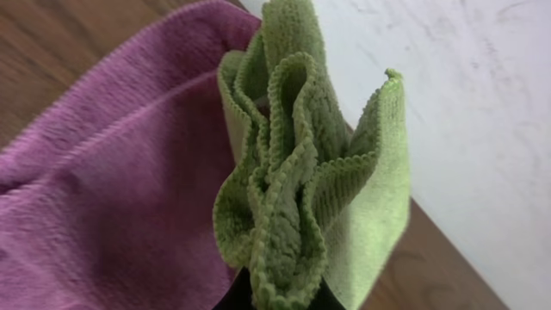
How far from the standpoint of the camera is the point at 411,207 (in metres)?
0.43

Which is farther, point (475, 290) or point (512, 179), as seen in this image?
point (475, 290)

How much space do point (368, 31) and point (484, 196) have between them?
0.993 feet

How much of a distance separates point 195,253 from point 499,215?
45.6cm

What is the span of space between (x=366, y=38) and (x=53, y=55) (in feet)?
0.84

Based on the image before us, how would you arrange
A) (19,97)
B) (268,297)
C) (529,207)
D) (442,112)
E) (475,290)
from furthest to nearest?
1. (475,290)
2. (529,207)
3. (442,112)
4. (19,97)
5. (268,297)

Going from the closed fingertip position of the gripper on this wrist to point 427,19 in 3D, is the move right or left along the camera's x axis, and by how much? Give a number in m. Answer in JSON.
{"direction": "right", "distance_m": 0.133}

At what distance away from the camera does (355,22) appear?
0.891ft

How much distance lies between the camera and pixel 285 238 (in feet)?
0.25

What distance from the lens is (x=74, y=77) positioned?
0.18 m

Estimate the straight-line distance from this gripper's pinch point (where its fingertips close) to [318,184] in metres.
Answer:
0.03

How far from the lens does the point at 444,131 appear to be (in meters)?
0.33

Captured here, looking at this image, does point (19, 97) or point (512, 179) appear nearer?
point (19, 97)

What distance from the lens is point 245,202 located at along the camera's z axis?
95 mm

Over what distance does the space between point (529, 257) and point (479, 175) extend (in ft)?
0.83

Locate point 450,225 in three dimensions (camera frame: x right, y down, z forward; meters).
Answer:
(0.301, 0.121, 0.484)

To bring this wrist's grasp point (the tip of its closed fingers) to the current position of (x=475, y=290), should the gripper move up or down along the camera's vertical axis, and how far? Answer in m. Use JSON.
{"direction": "down", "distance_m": 0.230}

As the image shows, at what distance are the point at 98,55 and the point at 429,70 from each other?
290mm

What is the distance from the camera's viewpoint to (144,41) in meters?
0.16

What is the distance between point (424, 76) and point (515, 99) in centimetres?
8.8

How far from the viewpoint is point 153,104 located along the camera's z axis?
0.17 m

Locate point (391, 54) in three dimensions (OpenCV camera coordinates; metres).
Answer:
(0.115, -0.103, 0.283)

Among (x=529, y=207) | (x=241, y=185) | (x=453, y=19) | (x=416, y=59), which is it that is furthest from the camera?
(x=529, y=207)

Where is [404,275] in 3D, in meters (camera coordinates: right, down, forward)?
(0.177, 0.168, 0.388)

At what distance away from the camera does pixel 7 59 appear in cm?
15.8

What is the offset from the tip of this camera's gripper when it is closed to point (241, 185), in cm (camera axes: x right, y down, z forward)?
(-1.1, -2.3, 0.1)

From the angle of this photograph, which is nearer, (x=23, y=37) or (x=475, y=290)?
(x=23, y=37)
